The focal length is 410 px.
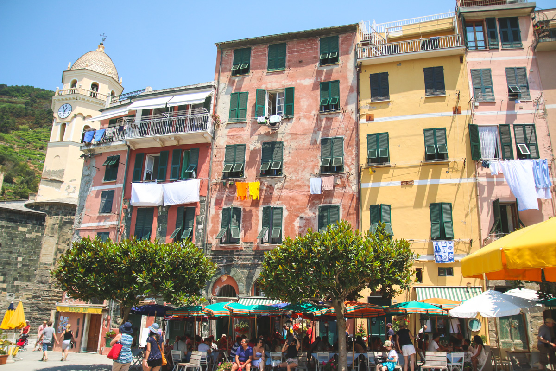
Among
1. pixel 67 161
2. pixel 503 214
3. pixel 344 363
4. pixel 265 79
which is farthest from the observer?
pixel 67 161

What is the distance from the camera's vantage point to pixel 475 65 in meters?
21.2

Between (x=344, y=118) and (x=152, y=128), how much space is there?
1196 centimetres

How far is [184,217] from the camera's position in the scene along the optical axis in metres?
23.7

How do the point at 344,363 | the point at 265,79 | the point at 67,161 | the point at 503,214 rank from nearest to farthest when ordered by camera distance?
the point at 344,363 < the point at 503,214 < the point at 265,79 < the point at 67,161

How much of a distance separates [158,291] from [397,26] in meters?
19.8

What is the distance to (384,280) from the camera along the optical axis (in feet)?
47.5

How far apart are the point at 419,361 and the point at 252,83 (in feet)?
56.9

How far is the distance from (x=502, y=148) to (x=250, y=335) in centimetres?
1548

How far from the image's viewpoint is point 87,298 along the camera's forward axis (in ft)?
55.7

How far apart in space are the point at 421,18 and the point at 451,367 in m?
19.2

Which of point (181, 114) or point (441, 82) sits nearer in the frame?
point (441, 82)

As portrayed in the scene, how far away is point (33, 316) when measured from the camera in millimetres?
30312

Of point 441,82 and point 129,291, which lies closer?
point 129,291

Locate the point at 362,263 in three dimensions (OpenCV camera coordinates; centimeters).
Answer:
(292, 269, 1414)

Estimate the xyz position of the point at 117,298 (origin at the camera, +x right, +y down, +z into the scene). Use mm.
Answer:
(-6558, 4609, 16656)

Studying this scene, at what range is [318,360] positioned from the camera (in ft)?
46.6

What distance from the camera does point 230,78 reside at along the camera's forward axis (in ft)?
83.0

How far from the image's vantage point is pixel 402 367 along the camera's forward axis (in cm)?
1317

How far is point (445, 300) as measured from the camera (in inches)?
644

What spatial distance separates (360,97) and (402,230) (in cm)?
760

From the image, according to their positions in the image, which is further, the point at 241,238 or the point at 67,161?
the point at 67,161

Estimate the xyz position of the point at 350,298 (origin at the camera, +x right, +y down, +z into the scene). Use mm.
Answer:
(3209, 4993, 18047)
